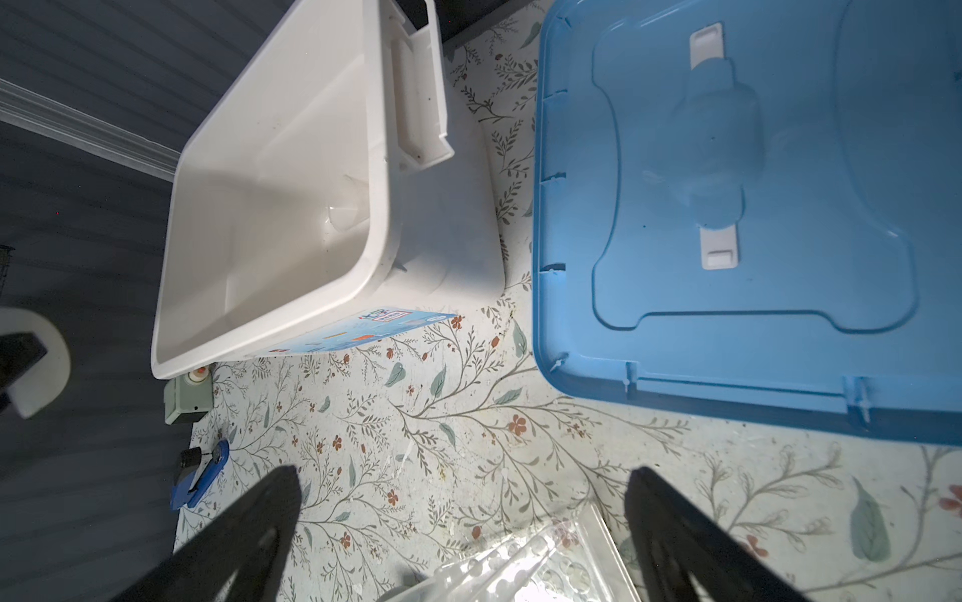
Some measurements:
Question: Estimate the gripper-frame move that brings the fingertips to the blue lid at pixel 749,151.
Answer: right 18.6 centimetres, up 6.6 centimetres and forward 16.6 centimetres

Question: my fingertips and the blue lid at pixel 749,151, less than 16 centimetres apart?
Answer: nope

